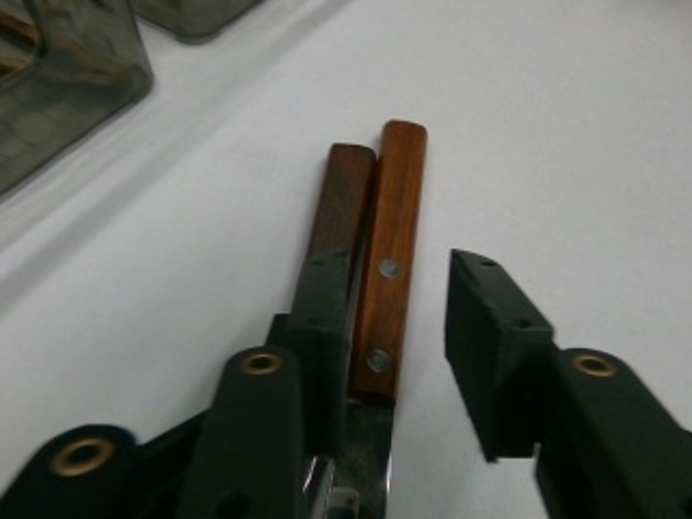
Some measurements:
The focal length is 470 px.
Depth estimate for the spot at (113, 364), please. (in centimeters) Roughly 12.5 cm.
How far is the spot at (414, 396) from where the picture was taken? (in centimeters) Roughly 12.5 cm.
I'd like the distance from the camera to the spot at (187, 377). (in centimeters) Roughly 12.4 cm.
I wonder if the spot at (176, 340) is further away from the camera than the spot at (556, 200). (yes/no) No.
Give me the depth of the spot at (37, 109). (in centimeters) Roughly 14.3 cm.
